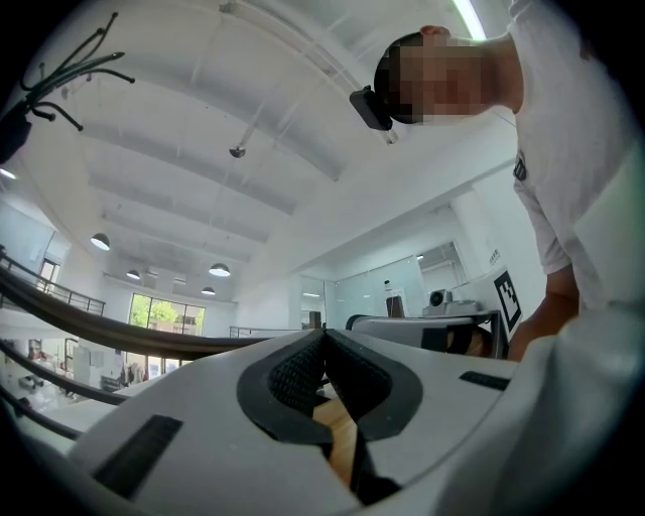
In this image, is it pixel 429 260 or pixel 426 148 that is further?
pixel 429 260

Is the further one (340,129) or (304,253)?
(304,253)

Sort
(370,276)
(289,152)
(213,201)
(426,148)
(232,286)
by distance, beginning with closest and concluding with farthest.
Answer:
1. (426,148)
2. (289,152)
3. (213,201)
4. (370,276)
5. (232,286)

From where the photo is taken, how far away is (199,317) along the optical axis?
6.142m

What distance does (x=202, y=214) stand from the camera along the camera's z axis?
3.789 m

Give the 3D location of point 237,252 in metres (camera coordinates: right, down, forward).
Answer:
(-3.562, -0.230, 5.776)

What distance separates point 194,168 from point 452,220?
251.20 inches

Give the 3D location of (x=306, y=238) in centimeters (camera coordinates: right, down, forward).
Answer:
(-39.8, -46.2, 352.1)

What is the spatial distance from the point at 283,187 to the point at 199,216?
2.806 metres

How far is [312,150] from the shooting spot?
2680mm

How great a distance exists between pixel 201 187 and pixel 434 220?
6.183 metres

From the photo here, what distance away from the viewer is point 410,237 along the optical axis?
3954mm

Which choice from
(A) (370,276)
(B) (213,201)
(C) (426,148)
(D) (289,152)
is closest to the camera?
(C) (426,148)

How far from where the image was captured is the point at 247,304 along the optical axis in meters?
5.864

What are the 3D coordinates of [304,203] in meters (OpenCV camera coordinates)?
(-0.506, -1.466, 3.898)

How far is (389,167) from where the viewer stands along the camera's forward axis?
222.8cm

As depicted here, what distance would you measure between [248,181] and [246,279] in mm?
4212

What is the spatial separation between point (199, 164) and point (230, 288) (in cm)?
627.8

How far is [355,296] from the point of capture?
491.3 cm

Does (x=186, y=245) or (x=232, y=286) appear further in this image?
(x=232, y=286)

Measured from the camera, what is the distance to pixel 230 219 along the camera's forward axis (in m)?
4.223

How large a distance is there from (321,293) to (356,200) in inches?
138.86

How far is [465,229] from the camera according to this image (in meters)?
2.886
